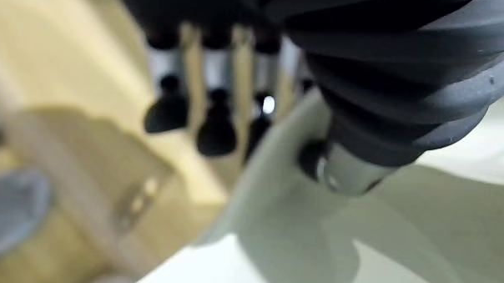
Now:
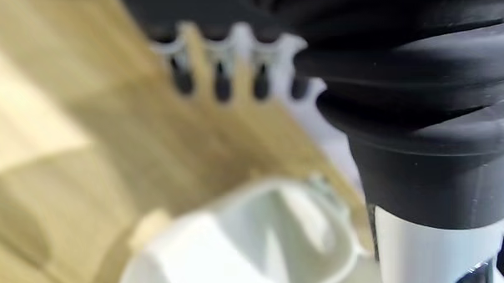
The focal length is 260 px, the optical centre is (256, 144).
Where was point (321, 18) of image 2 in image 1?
on the gripper
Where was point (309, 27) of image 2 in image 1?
on the gripper
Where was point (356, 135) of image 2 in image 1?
on the gripper
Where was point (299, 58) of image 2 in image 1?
on the gripper
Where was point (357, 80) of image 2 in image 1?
on the gripper
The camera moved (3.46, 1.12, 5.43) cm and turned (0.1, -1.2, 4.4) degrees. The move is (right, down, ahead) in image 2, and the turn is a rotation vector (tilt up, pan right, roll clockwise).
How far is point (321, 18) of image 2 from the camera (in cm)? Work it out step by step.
Match in image 1: it moves with the camera, so can't triangulate
Estimated depth ≈ 6.6 cm
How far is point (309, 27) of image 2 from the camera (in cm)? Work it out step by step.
Match in image 1: it moves with the camera, so can't triangulate
Estimated depth ≈ 7.0 cm
